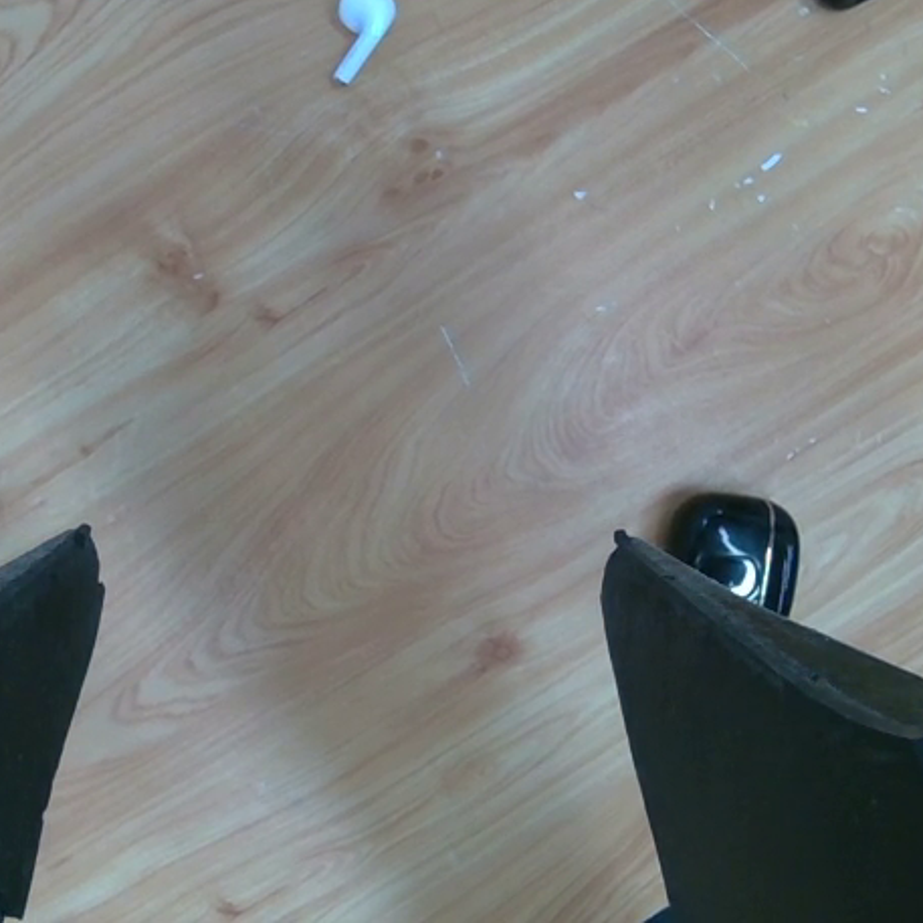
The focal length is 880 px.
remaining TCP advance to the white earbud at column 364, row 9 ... 21.4 centimeters.
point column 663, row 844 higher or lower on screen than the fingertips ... Lower.
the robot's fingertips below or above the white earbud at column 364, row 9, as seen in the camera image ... Below.
